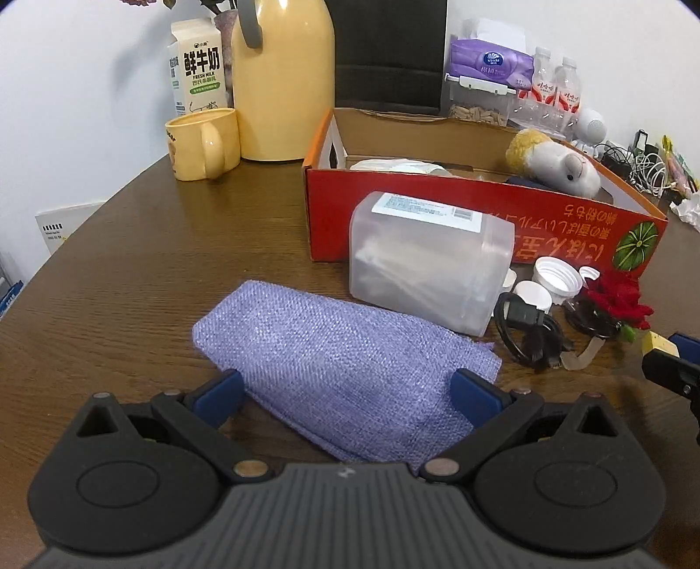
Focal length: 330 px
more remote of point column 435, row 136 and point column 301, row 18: point column 435, row 136
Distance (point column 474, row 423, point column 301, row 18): 16.7 inches
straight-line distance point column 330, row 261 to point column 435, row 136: 10.0 inches
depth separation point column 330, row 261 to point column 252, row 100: 4.3 inches
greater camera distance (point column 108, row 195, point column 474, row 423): point column 108, row 195
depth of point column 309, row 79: 13.3 inches
